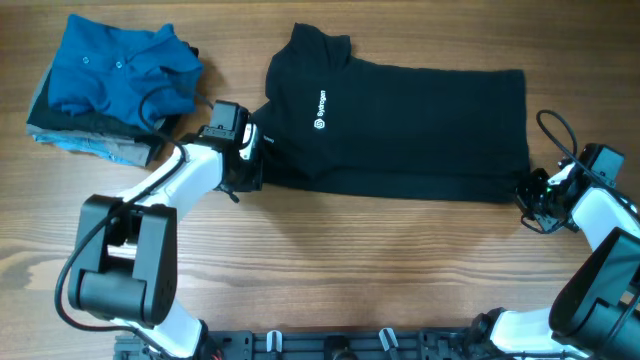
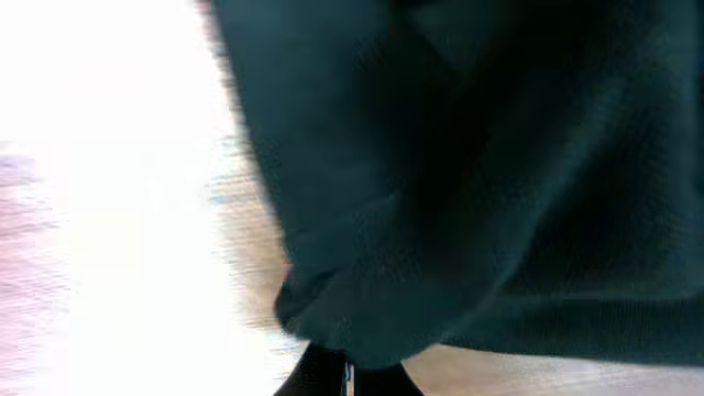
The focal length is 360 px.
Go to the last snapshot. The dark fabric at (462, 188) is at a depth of 3.4 inches.
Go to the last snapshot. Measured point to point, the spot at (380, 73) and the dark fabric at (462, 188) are 1.3 inches apart.
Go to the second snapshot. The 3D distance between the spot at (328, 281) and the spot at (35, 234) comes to 2.8 inches.
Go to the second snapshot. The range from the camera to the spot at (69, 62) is 3.0 inches.
